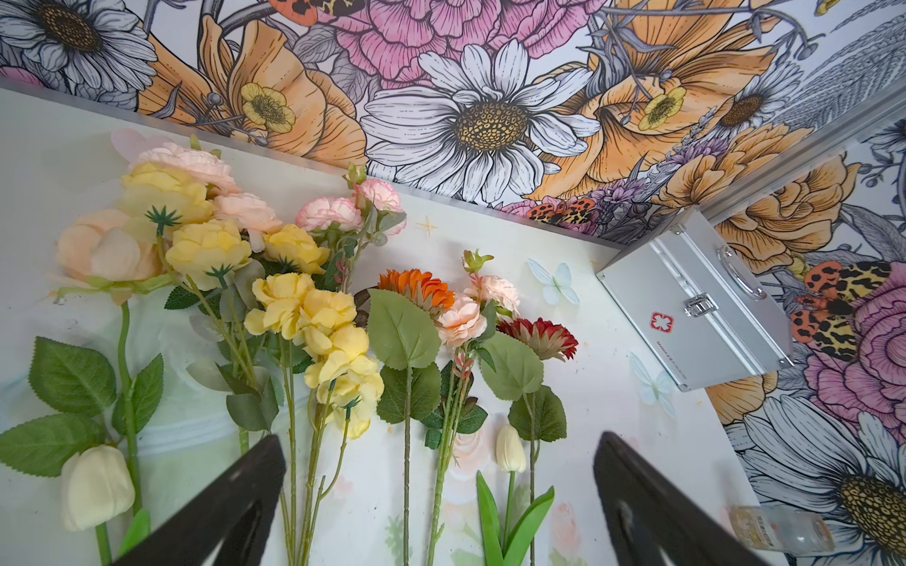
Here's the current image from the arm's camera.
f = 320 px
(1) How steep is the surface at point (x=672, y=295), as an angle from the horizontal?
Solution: 90°
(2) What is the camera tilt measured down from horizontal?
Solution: 48°
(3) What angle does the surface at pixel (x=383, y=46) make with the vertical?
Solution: 1°
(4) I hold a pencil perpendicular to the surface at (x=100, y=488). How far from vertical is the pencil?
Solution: 30°
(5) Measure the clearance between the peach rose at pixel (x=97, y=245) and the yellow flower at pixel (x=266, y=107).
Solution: 189 mm
